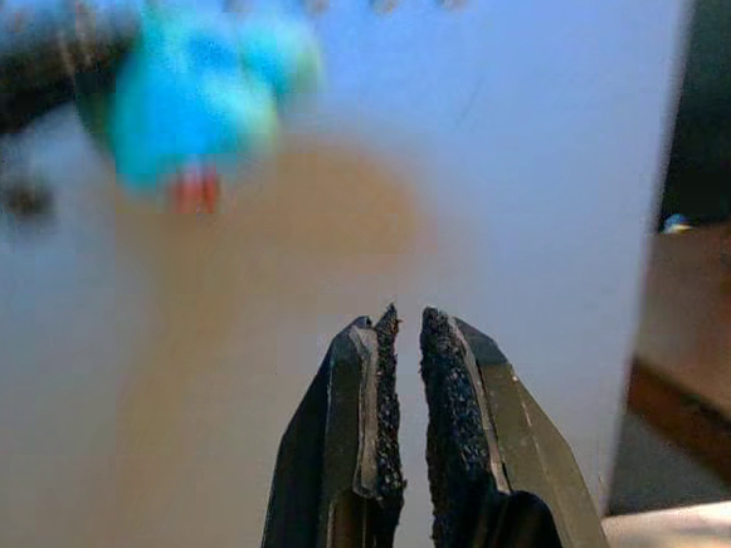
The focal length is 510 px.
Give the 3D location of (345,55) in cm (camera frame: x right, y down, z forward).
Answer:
(-1.4, -14.6, 33.8)

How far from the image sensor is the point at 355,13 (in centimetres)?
33.2

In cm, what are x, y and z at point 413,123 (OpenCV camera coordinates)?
(3.4, -10.7, 36.1)

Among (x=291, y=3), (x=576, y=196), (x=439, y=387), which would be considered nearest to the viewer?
(x=439, y=387)

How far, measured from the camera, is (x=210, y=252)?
13.77 inches

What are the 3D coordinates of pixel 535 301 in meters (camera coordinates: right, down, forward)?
(0.138, 0.022, 0.417)

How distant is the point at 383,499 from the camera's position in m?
0.07

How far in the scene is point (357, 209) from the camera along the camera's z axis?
367mm

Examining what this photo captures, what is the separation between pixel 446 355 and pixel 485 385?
1.0cm

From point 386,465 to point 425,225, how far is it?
0.32 meters

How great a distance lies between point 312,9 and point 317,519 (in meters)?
0.33

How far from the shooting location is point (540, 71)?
36.9cm

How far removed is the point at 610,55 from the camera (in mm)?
375

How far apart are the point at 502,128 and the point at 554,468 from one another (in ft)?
1.12

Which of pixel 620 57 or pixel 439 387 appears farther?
pixel 620 57

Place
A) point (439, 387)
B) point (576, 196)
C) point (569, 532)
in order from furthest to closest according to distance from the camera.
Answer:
point (576, 196)
point (439, 387)
point (569, 532)

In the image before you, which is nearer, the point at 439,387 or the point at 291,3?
the point at 439,387

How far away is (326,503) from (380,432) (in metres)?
0.01

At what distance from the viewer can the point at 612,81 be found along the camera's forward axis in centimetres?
38.1

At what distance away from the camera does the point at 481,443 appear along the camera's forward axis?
0.08m

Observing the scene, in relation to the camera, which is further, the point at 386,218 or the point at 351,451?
the point at 386,218

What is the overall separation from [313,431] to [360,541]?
0.02m

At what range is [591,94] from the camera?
0.38 m
